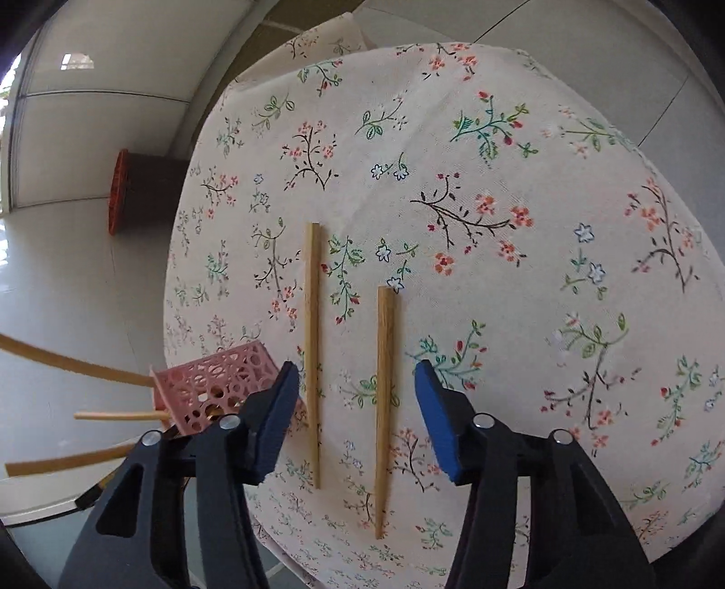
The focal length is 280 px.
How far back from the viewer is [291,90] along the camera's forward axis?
16.0 cm

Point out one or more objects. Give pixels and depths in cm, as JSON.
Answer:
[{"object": "holder", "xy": [212, 387], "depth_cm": 17.5}]

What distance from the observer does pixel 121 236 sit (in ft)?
2.10

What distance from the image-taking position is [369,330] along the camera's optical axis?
165 mm

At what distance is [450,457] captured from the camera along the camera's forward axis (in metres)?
0.07

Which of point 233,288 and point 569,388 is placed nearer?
point 569,388

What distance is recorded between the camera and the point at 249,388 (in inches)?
7.68

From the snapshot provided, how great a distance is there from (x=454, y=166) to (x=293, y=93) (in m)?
0.13

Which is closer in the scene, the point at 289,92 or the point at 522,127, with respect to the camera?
the point at 522,127

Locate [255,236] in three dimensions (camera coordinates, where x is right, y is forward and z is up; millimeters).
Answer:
(-82, 209, 50)

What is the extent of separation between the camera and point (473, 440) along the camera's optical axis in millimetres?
71

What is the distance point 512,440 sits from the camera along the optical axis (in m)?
0.06

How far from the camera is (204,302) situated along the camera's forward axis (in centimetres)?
27.1

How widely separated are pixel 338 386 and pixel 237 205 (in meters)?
0.17

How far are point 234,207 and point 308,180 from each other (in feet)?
0.27

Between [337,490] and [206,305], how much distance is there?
22.8 centimetres

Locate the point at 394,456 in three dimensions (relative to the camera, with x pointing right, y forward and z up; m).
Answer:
(0.025, 0.170, -0.107)

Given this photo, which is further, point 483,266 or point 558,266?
point 483,266
